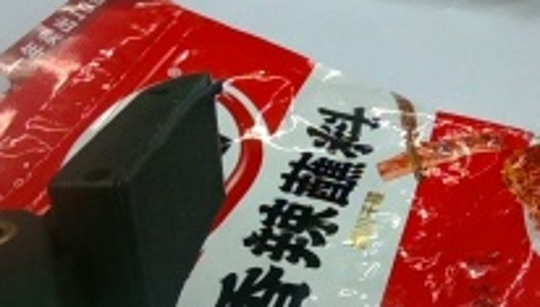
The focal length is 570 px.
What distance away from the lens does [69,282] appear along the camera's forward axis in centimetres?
7.7

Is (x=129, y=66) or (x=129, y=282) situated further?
(x=129, y=66)

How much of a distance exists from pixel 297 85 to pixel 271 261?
0.289 ft

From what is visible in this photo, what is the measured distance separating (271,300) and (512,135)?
0.373ft

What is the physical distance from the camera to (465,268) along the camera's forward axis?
167 millimetres

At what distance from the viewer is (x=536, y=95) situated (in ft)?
0.812

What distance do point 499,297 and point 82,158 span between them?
0.125 m

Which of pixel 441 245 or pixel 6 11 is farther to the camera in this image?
pixel 6 11

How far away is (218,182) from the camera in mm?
108

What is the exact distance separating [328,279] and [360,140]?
0.221 feet

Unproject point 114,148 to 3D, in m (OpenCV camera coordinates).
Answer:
(-0.021, -0.001, 0.085)

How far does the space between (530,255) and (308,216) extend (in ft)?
0.236

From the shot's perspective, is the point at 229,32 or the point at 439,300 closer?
the point at 439,300

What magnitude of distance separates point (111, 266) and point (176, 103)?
0.094ft

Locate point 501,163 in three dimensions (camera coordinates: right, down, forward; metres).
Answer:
(0.085, 0.004, 0.198)

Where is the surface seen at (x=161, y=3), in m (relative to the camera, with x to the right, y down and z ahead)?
(-0.045, -0.065, 0.254)

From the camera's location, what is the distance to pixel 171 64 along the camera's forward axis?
9.33 inches

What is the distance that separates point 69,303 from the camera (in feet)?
0.237

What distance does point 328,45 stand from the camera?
26.9 centimetres

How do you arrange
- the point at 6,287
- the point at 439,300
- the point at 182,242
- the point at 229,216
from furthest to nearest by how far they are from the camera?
the point at 229,216 > the point at 439,300 > the point at 182,242 > the point at 6,287

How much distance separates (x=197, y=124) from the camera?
99mm

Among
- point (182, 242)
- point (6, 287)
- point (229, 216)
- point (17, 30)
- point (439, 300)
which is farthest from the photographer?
point (17, 30)

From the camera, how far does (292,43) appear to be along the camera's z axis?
0.270 metres
